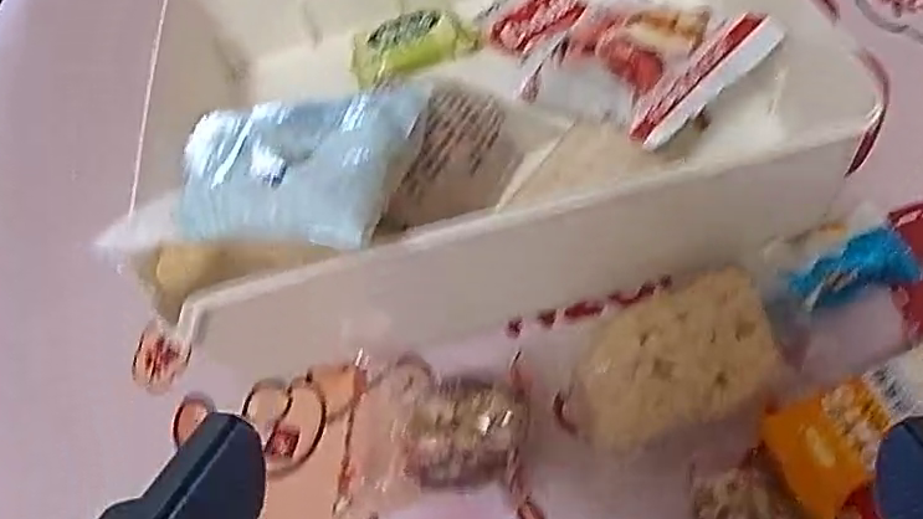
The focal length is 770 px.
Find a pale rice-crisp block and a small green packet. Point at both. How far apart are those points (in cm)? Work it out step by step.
Pale rice-crisp block: pixel (678, 364), depth ≈ 29.3 cm
Small green packet: pixel (411, 41), depth ≈ 43.5 cm
Gap across the image ≈ 20.8 cm
Depth gap = 43.5 - 29.3 = 14.2 cm
Total distance = √(gap across the image² + depth gap²) = √(20.8² + 14.2²) = 25.2 cm
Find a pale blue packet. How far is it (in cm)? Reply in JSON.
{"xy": [293, 165], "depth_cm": 25.7}
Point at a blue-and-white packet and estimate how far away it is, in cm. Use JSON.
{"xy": [852, 271], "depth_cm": 31.7}
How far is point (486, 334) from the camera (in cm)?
34.0
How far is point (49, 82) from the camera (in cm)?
49.0
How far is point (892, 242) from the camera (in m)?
0.334
